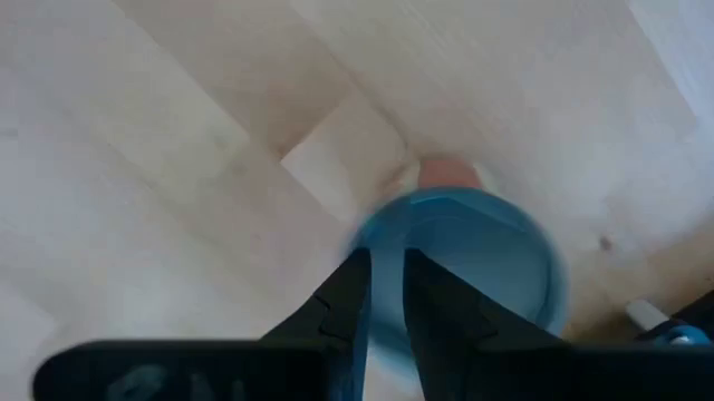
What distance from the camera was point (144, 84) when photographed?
143 mm

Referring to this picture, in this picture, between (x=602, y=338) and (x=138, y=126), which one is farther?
(x=602, y=338)

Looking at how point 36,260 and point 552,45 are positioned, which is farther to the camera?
point 36,260

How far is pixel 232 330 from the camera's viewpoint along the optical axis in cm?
18.2

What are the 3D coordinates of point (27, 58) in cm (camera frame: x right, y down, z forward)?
(-12.7, -5.4, 13.9)

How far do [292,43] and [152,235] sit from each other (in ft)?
0.348

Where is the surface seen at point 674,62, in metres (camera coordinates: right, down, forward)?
(0.127, -0.054, 0.142)

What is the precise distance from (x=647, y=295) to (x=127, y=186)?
0.252 meters

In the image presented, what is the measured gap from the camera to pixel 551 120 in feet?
0.489

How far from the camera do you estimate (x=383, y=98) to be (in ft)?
0.478

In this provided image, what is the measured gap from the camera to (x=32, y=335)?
0.595ft

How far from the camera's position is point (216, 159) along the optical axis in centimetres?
15.3

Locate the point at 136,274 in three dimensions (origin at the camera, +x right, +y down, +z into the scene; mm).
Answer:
(-104, 37, 171)

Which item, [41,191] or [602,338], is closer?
[41,191]

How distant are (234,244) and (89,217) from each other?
0.065 m

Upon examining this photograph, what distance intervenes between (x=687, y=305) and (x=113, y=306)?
0.287m

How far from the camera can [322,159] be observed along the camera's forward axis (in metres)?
0.154

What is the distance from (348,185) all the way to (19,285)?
16.6cm

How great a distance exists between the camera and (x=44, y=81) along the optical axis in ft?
0.465

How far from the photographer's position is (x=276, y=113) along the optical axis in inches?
5.79

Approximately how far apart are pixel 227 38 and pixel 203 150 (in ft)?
0.151
